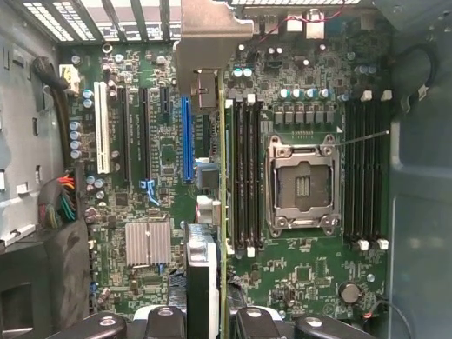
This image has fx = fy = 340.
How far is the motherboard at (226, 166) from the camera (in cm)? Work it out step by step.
True size ~ 30.6 cm
Opposite edges: (82, 166), (386, 168)
Size in the image = sqrt((386 - 82)**2 + (168 - 166)**2) = 304 px
Distance from the camera = focal length * true size / size in the image = 340 * 30.6 / 304 = 34.2 cm
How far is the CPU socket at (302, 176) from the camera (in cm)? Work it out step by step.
True size ~ 8.3 cm
Opposite edges: (302, 145), (302, 228)
Size in the image = 228 - 145 = 83 px
Distance from the camera = focal length * true size / size in the image = 340 * 8.3 / 83 = 34.0 cm
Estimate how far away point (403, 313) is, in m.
0.34
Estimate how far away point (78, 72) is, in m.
0.33
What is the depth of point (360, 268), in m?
0.36
